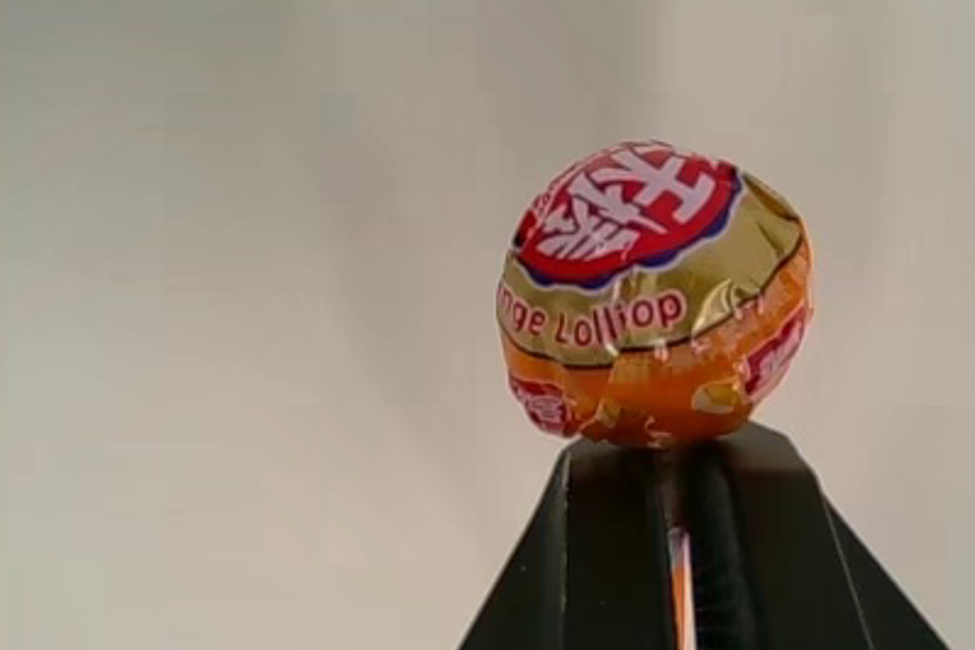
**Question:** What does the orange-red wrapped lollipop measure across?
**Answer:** roughly 0.027 m

